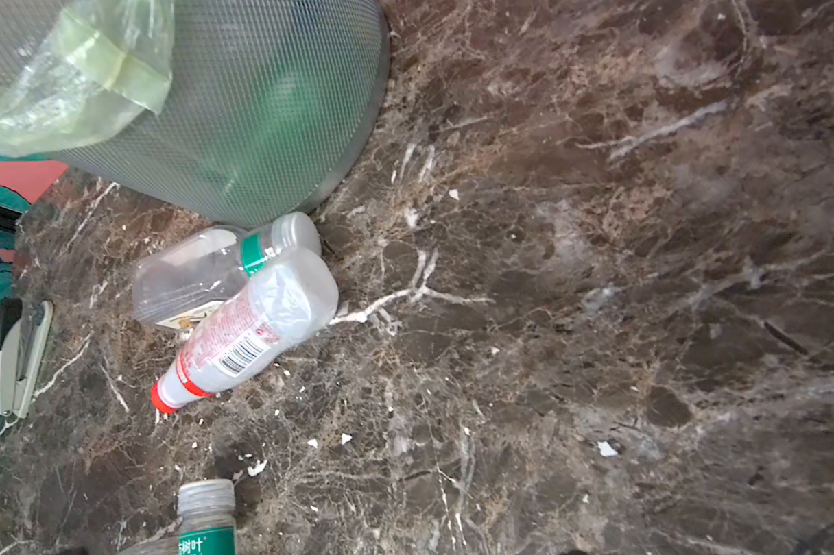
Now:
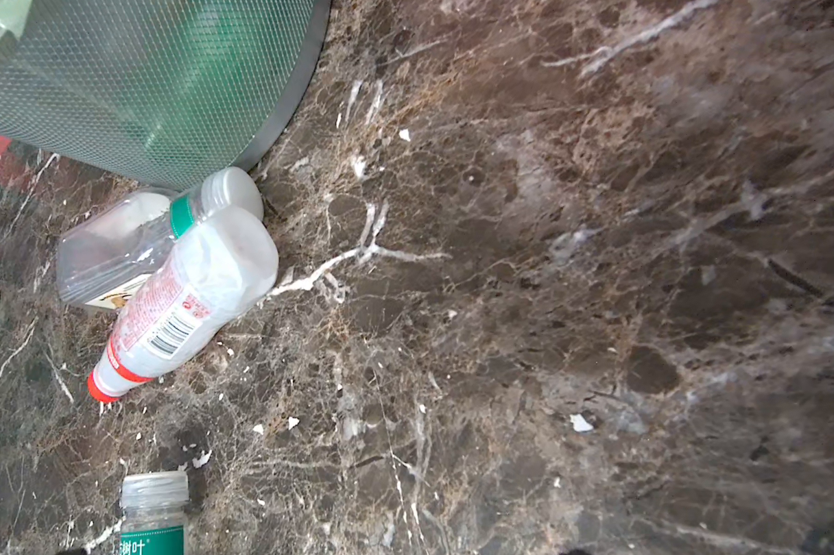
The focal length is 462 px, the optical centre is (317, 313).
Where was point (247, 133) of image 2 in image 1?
[311, 183]
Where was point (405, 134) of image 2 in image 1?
[455, 194]
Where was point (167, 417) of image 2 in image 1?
[223, 429]
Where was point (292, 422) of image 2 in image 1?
[345, 438]
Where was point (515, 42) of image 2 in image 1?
[554, 125]
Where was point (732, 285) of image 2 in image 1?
[734, 340]
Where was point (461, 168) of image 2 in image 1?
[505, 227]
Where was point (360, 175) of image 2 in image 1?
[412, 226]
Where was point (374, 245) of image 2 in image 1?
[425, 287]
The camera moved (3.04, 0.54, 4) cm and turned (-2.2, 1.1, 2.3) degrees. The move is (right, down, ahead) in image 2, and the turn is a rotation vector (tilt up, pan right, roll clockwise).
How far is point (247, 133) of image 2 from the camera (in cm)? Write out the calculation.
Same point in image 1: (311, 183)
Lens distortion: small, but non-square pixels can throw off triangulation
Depth by eye ≈ 29.7 cm
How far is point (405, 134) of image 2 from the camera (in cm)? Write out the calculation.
Same point in image 1: (455, 194)
Lens distortion: small, but non-square pixels can throw off triangulation
Depth by eye ≈ 25.0 cm
